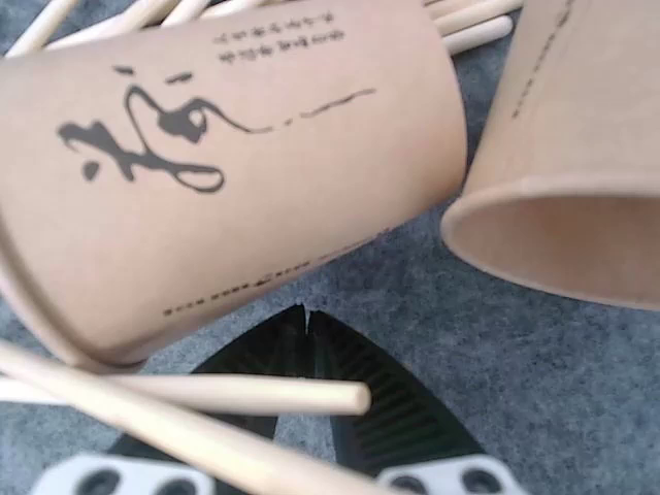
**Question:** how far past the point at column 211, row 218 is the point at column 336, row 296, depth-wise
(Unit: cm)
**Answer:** approx. 7.8 cm

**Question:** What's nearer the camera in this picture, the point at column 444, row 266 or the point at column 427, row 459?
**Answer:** the point at column 427, row 459

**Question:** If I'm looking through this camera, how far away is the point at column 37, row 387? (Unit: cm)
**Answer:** approx. 8.1 cm

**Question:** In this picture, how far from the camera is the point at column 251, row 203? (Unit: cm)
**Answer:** approx. 8.1 cm

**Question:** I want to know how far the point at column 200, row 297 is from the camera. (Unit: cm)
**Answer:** approx. 8.6 cm

